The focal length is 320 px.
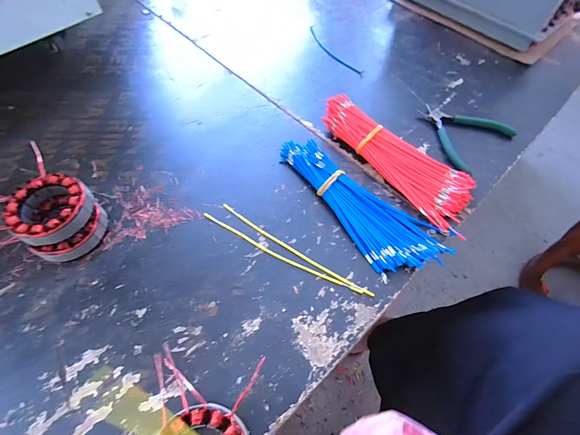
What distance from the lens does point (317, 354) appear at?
34.2cm

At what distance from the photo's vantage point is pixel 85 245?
15.52 inches

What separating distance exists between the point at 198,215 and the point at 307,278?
0.564 feet

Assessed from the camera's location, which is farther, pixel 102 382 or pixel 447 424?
pixel 447 424

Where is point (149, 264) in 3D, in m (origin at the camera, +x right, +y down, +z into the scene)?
(-0.175, 0.059, 0.402)

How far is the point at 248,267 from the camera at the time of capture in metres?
0.40

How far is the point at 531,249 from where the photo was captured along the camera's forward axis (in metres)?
1.03

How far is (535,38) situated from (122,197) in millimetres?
780

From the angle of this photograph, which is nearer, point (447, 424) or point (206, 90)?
point (447, 424)

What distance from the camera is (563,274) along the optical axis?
959 mm

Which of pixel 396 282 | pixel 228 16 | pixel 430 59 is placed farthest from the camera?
pixel 228 16

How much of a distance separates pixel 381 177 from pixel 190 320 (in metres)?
0.32

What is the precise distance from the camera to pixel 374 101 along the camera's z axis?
578 mm

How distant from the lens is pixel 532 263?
0.93 metres

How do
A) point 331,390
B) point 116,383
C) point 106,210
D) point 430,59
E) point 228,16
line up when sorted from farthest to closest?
1. point 331,390
2. point 228,16
3. point 430,59
4. point 106,210
5. point 116,383

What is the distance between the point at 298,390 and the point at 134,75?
1.900 feet

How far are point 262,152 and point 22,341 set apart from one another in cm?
37.2

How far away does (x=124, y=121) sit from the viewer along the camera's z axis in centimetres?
53.3

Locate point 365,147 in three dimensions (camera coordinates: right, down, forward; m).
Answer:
(0.111, -0.102, 0.473)

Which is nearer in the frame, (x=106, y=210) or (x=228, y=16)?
(x=106, y=210)

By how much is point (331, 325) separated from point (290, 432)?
0.57 m

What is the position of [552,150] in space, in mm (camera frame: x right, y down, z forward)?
(1002, -254, 1214)

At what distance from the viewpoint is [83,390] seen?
0.33 m
